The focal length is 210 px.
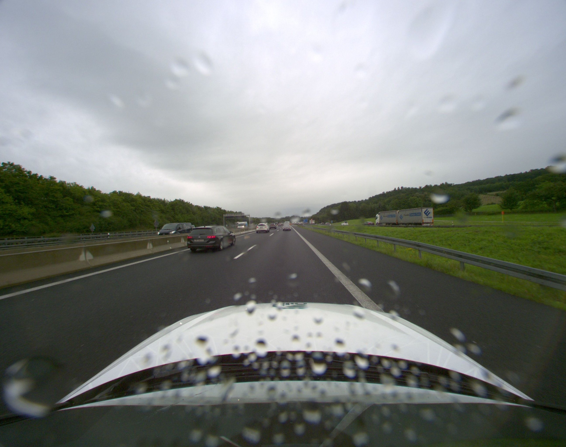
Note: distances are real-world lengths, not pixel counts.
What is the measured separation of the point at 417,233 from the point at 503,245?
719 cm

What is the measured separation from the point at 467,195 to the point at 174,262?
82597 mm

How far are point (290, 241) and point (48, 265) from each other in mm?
13832

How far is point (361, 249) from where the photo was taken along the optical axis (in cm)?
1194

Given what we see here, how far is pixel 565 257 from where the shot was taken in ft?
22.1

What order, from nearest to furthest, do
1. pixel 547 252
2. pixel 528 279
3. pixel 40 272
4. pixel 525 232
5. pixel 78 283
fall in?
1. pixel 528 279
2. pixel 78 283
3. pixel 40 272
4. pixel 547 252
5. pixel 525 232

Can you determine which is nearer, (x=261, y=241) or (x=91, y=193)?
(x=261, y=241)

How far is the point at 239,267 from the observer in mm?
7391

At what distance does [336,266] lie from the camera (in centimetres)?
729

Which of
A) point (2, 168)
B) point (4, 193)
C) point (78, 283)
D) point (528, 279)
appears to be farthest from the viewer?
point (2, 168)

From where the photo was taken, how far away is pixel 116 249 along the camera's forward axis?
29.7 feet

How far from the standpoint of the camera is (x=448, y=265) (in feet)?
21.9

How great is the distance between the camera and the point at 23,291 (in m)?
5.10

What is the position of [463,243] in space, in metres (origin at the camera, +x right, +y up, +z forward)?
(8.99, -1.06, 10.76)

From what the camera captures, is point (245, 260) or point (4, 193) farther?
point (4, 193)

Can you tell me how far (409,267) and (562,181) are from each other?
73499 mm

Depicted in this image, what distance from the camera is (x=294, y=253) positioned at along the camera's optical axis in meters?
10.7

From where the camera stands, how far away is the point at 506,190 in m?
58.8

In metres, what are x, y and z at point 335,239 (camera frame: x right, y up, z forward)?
(4.50, -1.54, 19.73)

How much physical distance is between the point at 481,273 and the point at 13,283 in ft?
40.7

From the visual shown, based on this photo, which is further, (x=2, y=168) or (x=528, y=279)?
(x=2, y=168)

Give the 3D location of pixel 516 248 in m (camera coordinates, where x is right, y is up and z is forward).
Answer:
(9.04, -1.02, 8.36)

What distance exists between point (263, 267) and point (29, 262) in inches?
262
